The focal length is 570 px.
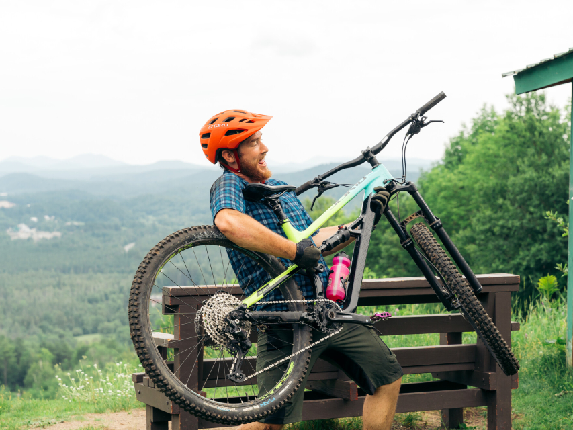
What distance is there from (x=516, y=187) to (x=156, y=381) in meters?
29.5

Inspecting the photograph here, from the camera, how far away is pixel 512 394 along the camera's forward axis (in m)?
4.92

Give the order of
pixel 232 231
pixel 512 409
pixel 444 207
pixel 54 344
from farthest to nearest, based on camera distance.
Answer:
pixel 54 344, pixel 444 207, pixel 512 409, pixel 232 231

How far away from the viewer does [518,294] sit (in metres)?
24.8

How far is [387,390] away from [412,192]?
103 centimetres

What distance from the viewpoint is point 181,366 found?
3.14 meters

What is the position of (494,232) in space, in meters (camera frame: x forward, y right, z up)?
(29.20, 10.74, -0.89)

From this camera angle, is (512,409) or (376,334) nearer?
(376,334)

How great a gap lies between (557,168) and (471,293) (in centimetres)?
2865

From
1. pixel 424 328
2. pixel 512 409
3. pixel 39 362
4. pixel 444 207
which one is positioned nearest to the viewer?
pixel 424 328

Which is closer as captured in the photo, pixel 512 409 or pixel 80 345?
pixel 512 409

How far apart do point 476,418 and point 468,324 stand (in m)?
1.11

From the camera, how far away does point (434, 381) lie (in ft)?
13.6

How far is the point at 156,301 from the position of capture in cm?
274

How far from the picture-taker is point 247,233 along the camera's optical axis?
2.47 meters

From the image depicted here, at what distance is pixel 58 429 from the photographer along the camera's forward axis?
174 inches

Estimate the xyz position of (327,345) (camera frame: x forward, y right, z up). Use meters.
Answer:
(2.76, 0.20, -0.63)

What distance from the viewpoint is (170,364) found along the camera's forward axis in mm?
3313

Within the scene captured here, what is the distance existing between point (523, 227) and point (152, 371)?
28908mm

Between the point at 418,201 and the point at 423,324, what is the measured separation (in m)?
1.18

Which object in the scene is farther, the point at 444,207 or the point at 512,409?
the point at 444,207

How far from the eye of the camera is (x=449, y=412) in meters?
4.28

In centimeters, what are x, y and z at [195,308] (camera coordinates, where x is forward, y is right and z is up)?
(311, -49, -51)
